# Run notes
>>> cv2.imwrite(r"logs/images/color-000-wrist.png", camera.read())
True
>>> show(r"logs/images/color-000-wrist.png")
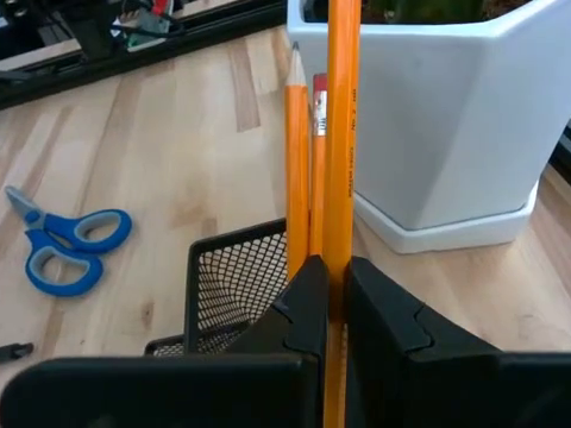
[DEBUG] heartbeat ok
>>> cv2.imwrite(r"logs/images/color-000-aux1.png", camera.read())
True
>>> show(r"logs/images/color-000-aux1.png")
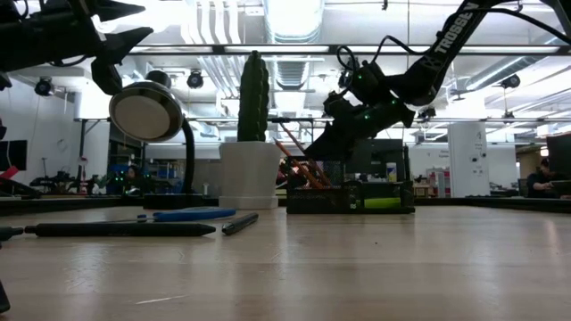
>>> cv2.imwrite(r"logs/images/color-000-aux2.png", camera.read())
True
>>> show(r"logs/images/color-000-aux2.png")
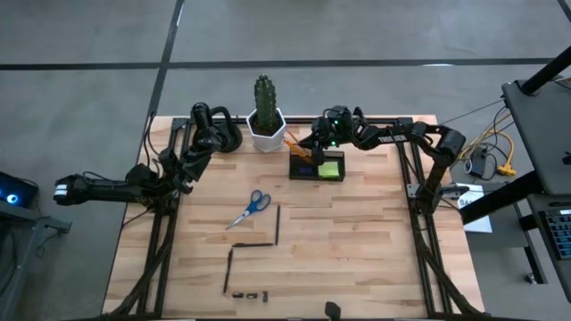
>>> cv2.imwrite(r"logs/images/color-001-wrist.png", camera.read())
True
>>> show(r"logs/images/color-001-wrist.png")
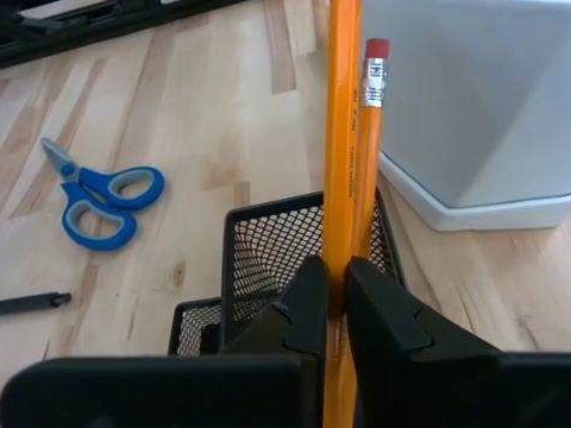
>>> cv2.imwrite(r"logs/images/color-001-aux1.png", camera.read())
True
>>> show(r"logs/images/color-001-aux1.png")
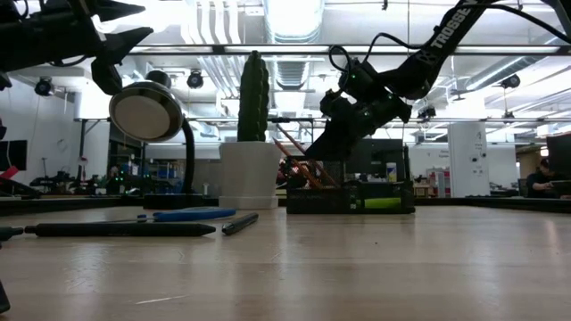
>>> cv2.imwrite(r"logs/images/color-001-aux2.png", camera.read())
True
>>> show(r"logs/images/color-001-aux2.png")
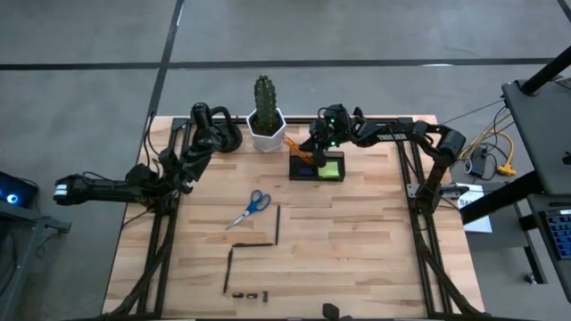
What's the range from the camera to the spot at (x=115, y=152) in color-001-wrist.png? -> About 346 millimeters
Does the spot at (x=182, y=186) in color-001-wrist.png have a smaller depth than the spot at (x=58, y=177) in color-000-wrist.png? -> Yep
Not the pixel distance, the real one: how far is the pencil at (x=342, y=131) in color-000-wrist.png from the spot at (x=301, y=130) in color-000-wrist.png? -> About 32 millimeters
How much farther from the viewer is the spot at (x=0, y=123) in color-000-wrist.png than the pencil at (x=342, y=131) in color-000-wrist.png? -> About 396 millimeters
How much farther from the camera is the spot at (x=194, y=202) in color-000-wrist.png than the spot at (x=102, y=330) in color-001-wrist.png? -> 68 millimeters
